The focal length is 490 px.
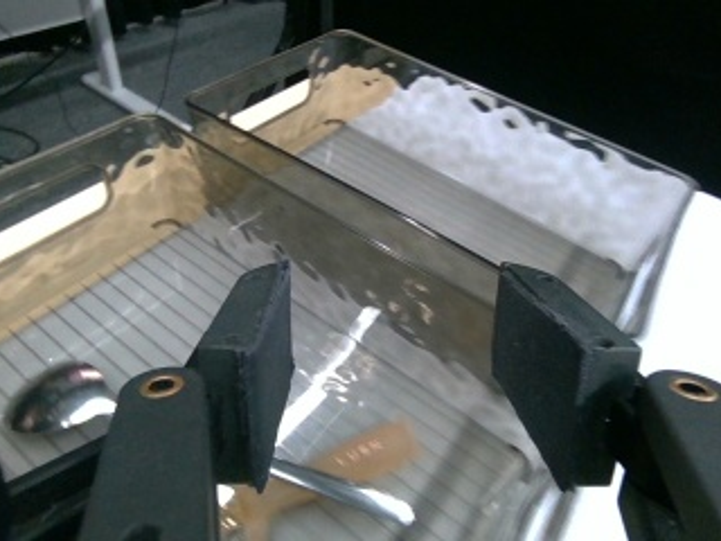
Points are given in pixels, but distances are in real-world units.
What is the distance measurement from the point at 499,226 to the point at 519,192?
3.0 centimetres

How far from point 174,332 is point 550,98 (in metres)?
0.91

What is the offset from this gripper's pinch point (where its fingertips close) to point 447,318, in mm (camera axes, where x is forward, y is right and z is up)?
(111, 32, -15)

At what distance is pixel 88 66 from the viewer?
5.436 feet

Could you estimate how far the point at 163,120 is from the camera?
257 mm

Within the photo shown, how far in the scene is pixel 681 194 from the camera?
28.4cm

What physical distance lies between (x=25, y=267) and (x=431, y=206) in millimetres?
251

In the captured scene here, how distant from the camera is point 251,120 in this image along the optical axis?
1.080ft

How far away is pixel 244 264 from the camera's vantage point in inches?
11.49

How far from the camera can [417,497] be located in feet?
0.71

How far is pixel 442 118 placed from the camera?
14.02 inches

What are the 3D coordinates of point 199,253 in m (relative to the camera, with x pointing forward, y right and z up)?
(0.292, -0.097, 0.010)

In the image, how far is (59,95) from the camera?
1524 mm

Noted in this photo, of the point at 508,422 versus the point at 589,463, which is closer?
the point at 589,463

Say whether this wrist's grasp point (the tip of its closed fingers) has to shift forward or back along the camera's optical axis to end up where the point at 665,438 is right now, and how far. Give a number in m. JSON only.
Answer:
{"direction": "back", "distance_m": 0.054}

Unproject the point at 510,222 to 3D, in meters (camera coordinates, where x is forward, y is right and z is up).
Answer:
(0.354, 0.108, 0.035)

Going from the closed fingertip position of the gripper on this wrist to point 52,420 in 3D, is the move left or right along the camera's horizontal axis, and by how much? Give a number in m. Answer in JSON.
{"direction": "left", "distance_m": 0.143}

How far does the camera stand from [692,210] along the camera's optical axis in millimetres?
398

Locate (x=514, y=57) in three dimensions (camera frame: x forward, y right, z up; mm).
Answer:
(951, 300, 414)

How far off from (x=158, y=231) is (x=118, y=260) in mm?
31

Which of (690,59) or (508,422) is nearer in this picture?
(508,422)

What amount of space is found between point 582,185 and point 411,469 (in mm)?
217

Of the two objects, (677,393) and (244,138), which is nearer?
(677,393)

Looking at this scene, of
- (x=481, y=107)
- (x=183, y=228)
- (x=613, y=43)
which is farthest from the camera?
(x=613, y=43)

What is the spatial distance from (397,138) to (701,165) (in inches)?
26.97

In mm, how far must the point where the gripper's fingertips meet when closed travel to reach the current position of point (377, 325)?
149

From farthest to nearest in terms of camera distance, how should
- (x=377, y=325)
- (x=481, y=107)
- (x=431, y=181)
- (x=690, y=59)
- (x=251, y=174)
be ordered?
(x=690, y=59) → (x=431, y=181) → (x=481, y=107) → (x=377, y=325) → (x=251, y=174)
